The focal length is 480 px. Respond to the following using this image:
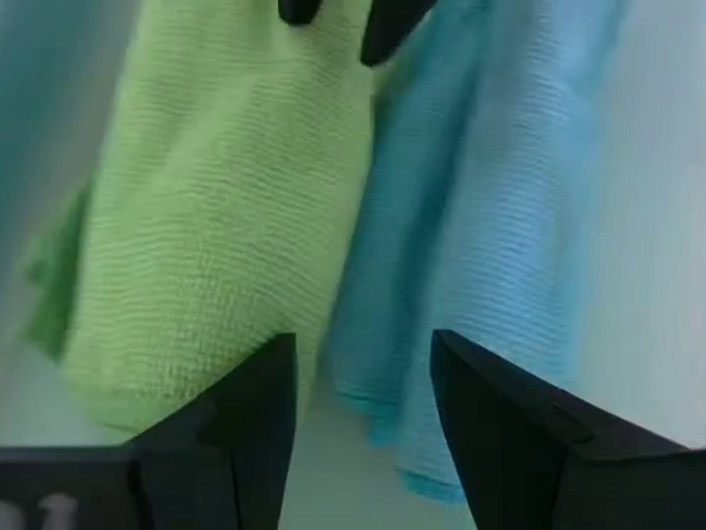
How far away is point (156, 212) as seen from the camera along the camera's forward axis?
0.110 metres

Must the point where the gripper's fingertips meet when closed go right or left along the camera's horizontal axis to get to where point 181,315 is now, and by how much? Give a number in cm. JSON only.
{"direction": "left", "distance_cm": 4.0}

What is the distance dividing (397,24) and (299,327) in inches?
2.92

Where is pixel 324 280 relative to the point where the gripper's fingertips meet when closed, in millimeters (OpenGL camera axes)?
(-9, 16, -6)

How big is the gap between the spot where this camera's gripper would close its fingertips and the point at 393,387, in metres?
0.039

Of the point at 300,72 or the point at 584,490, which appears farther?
the point at 300,72

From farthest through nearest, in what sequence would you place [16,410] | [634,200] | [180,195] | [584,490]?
[634,200], [16,410], [180,195], [584,490]

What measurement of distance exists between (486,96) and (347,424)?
11.0 centimetres

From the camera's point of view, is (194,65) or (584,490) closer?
(584,490)

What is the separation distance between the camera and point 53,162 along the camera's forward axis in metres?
0.161

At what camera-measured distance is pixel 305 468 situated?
0.487ft

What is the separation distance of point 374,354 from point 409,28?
88mm

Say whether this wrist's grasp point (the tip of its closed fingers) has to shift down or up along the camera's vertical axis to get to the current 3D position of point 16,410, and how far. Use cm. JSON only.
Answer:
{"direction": "down", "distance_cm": 2.6}

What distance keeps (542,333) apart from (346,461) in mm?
73

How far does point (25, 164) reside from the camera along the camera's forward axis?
0.159 metres

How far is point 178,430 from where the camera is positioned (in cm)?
6.0

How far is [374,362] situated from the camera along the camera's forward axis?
14.4 cm

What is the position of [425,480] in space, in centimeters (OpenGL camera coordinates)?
(1.8, -5.5, -12.2)

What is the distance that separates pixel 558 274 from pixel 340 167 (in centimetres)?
6.5

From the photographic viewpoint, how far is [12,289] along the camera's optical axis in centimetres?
14.9

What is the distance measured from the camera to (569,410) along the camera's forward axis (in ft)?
0.227

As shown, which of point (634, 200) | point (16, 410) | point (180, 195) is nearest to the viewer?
point (180, 195)

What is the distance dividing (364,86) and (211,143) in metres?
0.046

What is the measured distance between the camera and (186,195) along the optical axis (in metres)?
0.109

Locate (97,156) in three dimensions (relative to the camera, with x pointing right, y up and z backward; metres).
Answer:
(-0.092, 0.039, -0.164)

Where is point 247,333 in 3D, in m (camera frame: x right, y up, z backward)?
(-0.024, -0.015, -0.104)

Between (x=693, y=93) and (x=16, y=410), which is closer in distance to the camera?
(x=16, y=410)
